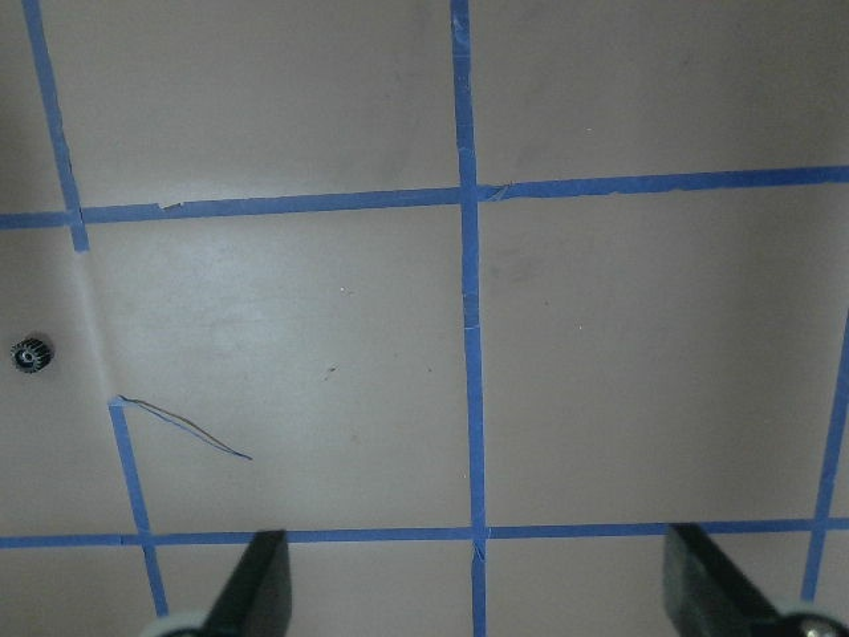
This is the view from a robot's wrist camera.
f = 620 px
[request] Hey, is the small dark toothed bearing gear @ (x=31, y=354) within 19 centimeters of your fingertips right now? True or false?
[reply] false
